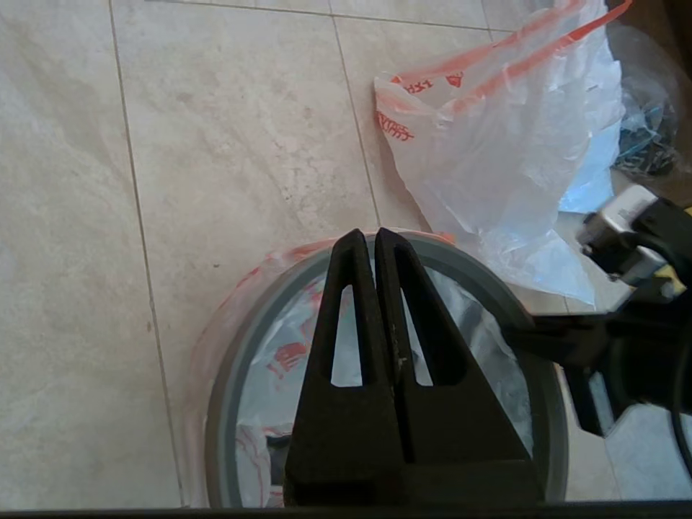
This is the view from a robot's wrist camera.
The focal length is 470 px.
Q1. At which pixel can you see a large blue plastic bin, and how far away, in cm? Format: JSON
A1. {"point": null, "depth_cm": null}

Q2. Is the surface at (193, 29) nearer to the point the photo was taken from than the surface at (62, 206)? Format: JSON
A2. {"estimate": false}

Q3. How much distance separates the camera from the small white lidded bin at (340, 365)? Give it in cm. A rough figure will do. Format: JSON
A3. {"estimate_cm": null}

Q4. Can the camera see the bin right now? Format: JSON
A4. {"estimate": true}

Q5. What is the depth value of the surface at (73, 460)? Give it in cm. A rough figure will do. Format: JSON
A5. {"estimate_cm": 45}

